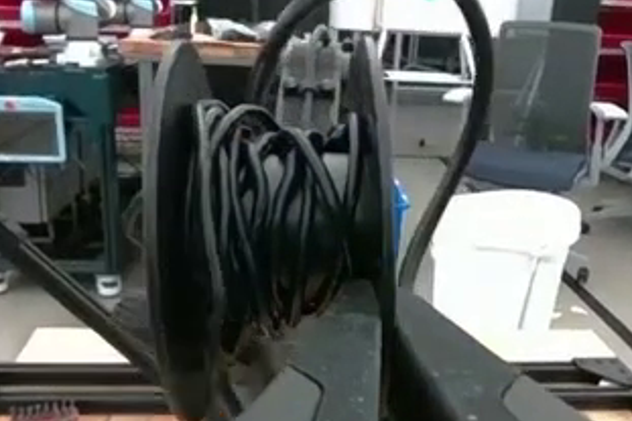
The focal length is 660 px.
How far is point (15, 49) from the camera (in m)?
2.387
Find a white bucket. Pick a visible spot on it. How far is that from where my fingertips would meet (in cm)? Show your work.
Where the fingertips would meet: at (383, 312), depth ≈ 10.9 cm
White bucket: at (509, 228), depth ≈ 180.7 cm
Ahead = object depth − fingertip depth = 180.7 − 10.9 = 169.8 cm
Right of the fingertips ≈ 50.9 cm
Down from the fingertips ≈ 6.0 cm
Straight-line distance = √(ahead² + right² + down²) = √(169.8² + 50.9² + 6.0²) = 177.4 cm
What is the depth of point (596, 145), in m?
2.823
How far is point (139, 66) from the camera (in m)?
2.352
